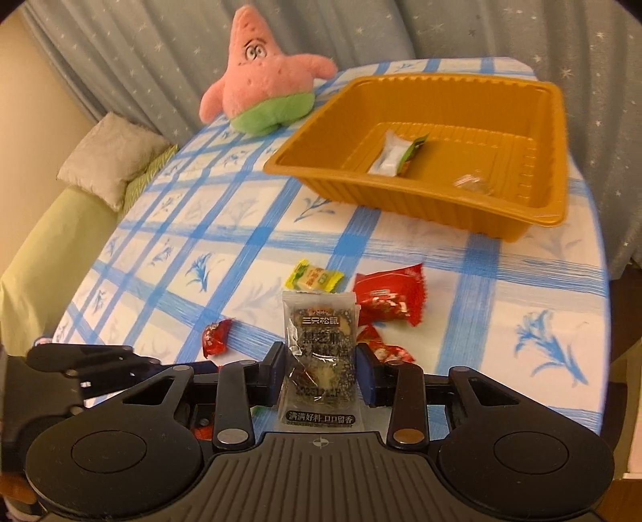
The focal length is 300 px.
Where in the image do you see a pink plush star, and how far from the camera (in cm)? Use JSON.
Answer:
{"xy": [265, 86], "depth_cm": 40.6}

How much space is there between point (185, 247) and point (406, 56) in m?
0.620

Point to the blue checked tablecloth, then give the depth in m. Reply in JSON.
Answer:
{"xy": [201, 225], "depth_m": 0.408}

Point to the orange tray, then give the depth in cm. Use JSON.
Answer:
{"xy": [554, 121], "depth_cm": 17.3}

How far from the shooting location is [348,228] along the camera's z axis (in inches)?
11.39

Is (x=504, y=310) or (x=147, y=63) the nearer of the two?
(x=504, y=310)

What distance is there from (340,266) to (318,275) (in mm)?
24

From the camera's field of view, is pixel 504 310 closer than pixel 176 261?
Yes

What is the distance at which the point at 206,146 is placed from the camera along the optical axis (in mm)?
619

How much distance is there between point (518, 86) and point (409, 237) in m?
0.219

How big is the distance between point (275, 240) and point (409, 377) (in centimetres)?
25.8

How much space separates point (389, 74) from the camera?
12.58 inches

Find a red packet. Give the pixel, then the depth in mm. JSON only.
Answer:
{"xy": [389, 299], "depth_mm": 193}

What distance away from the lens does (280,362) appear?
0.114 meters

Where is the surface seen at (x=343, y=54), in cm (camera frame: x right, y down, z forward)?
(6.2, -60.0, 64.3)

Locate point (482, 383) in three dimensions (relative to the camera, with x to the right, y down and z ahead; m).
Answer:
(0.048, 0.032, 0.076)

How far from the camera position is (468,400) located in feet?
0.223

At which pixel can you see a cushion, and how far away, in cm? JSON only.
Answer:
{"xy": [108, 159], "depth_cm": 101.0}

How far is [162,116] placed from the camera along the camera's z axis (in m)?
1.067

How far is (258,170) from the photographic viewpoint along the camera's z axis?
0.436 metres

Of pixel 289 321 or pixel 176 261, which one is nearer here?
pixel 289 321

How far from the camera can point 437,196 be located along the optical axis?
18.4 centimetres
